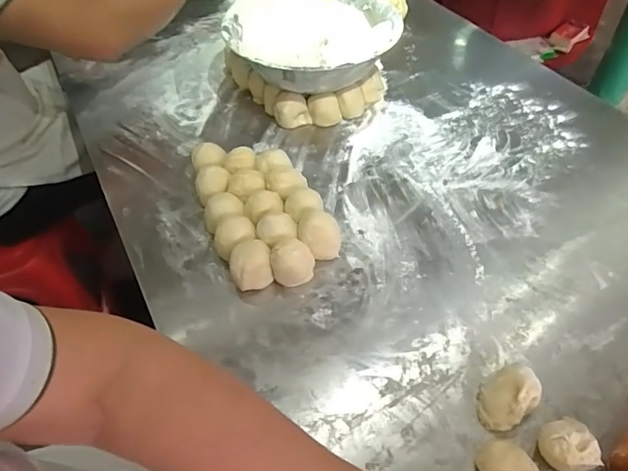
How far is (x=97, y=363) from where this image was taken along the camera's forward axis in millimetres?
320

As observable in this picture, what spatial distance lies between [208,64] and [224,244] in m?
0.508

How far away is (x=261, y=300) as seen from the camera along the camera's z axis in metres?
0.574

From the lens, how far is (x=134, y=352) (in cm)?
33.0

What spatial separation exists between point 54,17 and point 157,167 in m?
0.267

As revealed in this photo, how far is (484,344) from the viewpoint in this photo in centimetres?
52.2

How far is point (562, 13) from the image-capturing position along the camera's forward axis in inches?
89.08

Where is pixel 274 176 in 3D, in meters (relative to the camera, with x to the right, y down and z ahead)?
(-0.053, -0.079, 0.637)

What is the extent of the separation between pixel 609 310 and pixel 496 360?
15.4 cm

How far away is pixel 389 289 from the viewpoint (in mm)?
571

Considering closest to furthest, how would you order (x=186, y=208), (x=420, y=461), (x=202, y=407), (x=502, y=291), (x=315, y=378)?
(x=202, y=407) → (x=420, y=461) → (x=315, y=378) → (x=502, y=291) → (x=186, y=208)

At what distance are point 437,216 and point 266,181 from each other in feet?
0.772

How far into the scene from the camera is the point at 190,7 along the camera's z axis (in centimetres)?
114.5

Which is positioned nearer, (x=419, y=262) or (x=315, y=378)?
(x=315, y=378)

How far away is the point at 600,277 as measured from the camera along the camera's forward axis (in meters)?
0.569

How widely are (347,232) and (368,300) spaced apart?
0.109 meters

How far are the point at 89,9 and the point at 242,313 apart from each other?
1.795ft

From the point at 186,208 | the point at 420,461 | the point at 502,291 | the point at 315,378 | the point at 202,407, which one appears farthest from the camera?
the point at 186,208

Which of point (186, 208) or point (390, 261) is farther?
point (186, 208)

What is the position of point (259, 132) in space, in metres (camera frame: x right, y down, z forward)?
(-0.091, -0.174, 0.806)

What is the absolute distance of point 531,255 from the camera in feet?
1.956

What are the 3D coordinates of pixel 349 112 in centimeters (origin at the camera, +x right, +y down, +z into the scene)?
(6.0, -20.9, 80.6)

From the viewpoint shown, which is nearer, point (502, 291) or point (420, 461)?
point (420, 461)
